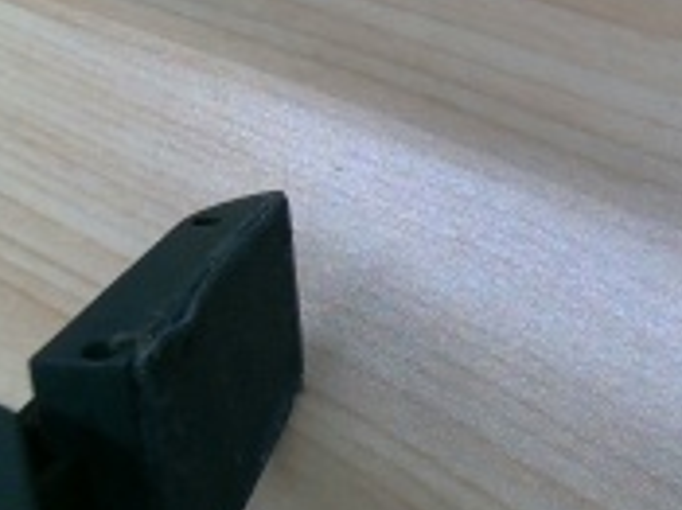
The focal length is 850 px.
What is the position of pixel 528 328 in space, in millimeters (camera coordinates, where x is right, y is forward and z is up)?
(23, 104, -9)

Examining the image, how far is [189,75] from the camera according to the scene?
0.13 m

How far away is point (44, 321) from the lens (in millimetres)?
118

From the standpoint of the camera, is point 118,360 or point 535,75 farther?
point 535,75

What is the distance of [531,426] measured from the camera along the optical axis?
9.9cm

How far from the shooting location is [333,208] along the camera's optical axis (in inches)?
4.63

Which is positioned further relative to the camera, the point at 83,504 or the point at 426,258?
the point at 426,258

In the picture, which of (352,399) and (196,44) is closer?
(352,399)

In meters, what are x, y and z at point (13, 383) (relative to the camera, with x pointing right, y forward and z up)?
(-0.039, 0.115, -0.016)

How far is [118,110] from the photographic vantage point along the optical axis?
0.13 m

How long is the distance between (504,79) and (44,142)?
0.216ft

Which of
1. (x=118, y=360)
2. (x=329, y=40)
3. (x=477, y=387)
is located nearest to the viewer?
(x=118, y=360)

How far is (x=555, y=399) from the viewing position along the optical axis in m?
0.10

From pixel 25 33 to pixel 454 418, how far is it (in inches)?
3.54

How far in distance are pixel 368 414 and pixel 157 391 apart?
0.140 ft

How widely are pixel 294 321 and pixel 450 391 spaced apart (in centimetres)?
2.3

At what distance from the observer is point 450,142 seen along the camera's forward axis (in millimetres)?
118

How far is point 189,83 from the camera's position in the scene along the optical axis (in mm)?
131

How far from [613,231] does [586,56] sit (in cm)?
2.9

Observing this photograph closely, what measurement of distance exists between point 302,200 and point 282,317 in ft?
0.11

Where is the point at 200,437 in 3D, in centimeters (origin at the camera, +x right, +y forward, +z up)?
(-1.1, 7.2, -1.4)

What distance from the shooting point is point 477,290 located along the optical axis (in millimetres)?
108

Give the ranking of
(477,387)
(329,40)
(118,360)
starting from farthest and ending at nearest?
(329,40), (477,387), (118,360)
